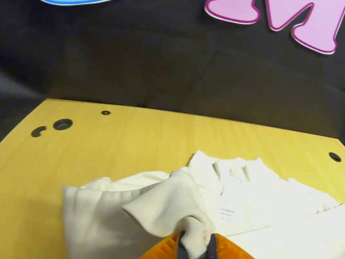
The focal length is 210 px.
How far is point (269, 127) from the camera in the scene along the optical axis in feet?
2.031

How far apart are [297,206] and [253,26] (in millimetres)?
449

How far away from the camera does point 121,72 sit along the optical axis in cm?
49.9

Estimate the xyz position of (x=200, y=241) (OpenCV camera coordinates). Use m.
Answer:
(0.016, 0.082, 0.114)

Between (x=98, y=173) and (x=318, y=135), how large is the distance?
727mm

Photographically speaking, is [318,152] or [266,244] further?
[318,152]

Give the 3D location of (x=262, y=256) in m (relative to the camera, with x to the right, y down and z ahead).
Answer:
(0.125, 0.207, 0.221)

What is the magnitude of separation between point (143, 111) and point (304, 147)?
20.37 inches

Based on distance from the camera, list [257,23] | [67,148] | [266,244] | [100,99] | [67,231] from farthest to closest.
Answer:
[100,99] → [67,148] → [257,23] → [266,244] → [67,231]

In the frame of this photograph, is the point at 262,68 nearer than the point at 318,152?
Yes

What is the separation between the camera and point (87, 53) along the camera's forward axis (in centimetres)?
44.3

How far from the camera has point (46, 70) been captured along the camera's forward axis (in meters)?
0.468

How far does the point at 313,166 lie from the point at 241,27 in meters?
0.459

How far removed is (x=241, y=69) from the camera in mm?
463

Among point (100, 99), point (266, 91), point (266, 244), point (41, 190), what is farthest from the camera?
point (100, 99)

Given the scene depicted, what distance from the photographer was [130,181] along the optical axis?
35.6cm

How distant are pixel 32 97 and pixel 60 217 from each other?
0.469 m

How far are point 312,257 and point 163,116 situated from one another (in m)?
0.535

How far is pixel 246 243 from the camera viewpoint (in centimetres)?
24.0

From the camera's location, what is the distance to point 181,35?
1.338 feet

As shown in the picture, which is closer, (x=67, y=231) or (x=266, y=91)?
(x=67, y=231)

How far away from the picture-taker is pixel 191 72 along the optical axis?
1.601ft

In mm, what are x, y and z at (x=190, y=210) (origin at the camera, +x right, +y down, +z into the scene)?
(13, 75, 155)
